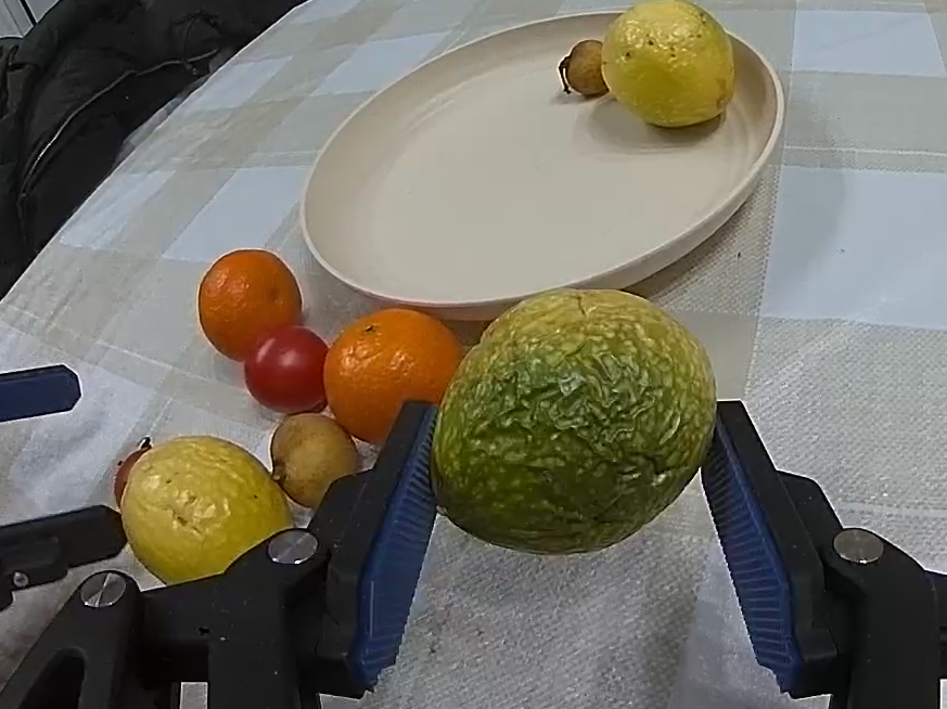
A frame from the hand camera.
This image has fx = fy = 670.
Operator: For a two-finger grasp, how wide is the wrinkled green-yellow fruit at (580, 415)?
a: 3 centimetres
b: 5 centimetres
Robot: b
Operator: Which is closer to where the photo was taken from, the dark jacket at (55, 112) or the plate at (472, 190)?
a: the dark jacket
b: the plate
Robot: b
